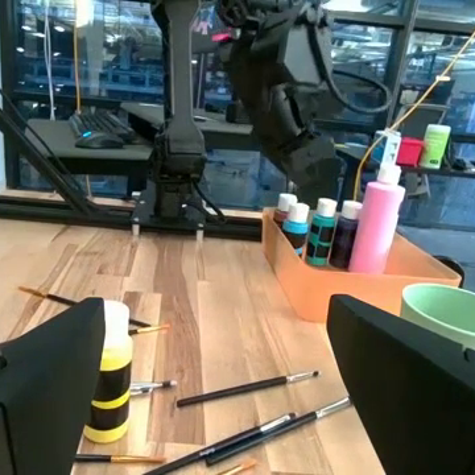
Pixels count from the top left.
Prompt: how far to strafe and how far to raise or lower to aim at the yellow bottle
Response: 6.5 cm left, then 17.3 cm down.

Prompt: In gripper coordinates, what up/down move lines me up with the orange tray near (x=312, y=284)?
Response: 16.0 cm down.

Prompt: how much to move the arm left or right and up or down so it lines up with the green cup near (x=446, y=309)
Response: 20.7 cm right, then 12.4 cm down.

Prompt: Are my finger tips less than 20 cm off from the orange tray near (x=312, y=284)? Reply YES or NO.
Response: NO.

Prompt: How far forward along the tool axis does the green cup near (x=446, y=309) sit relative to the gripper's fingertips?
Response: ~21.3 cm.

